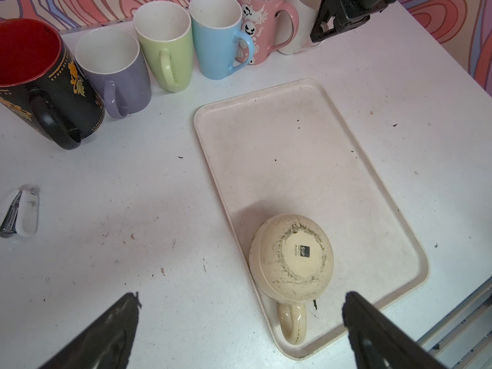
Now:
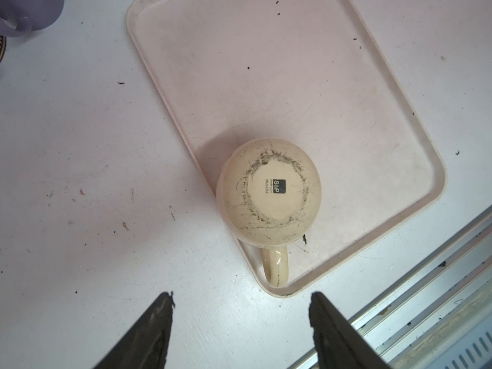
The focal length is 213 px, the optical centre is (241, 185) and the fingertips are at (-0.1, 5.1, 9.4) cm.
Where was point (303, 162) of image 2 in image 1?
[322, 235]
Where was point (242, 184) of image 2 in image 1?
[278, 245]
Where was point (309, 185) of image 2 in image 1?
[327, 253]
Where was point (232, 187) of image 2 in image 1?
[268, 247]
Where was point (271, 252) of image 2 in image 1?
[293, 307]
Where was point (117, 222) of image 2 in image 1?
[157, 267]
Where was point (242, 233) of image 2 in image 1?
[271, 287]
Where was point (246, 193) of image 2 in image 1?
[280, 253]
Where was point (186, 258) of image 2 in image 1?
[211, 309]
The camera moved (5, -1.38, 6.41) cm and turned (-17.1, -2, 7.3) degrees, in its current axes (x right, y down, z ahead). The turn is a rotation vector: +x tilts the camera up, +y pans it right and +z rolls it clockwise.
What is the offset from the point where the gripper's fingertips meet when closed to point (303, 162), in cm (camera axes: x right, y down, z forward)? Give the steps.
In image 1: (322, 235)
Lens distortion: small
With the camera's turn undone = (322, 235) rotated by (17.1, 2, -7.3) degrees = (331, 160)
Parallax in x = 331 - 303 = 28 px
Pixels from centre = 331 - 241 = 90 px
Depth = (focal length * move right - pixels from centre * move ahead) / parallax = (213 * 5 - 90 * 6.41) / 28 = (1065 - 576.9) / 28 = 488.1 / 28 = 17.4 cm
Right of the camera ~ 5.1 cm
Down from the camera ~ -1.7 cm
From the fingertips = (right, down, depth) - fingertips = (5.1, -1.7, 17.4) - (-0.1, 5.1, 9.4) = (5.2, -6.8, 8.0) cm
Would closing now pinch that exact spot? no
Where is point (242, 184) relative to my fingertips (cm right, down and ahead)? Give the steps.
In image 1: (278, 245)
Lens distortion: small
With the camera's turn undone = (278, 245) rotated by (17.1, 2, -7.3) degrees = (287, 175)
Parallax in x = 287 - 242 = 45 px
Pixels from centre = 287 - 241 = 46 px
Depth = (focal length * move right - pixels from centre * move ahead) / parallax = (213 * 5 - 46 * 6.41) / 45 = (1065 - 294.86) / 45 = 770.14 / 45 = 17.1 cm
Right of the camera = (x - centre x) * depth / focal length = (242 - 241) * 17.1 / 213 = 0.1 cm
Down from the camera = (y - centre y) * depth / focal length = (184 - 185) * 17.1 / 213 = -0.1 cm
From the fingertips = (right, down, depth) - fingertips = (0.1, -0.1, 17.1) - (-0.1, 5.1, 9.4) = (0.2, -5.2, 7.7) cm
Would closing now pinch that exact spot? no
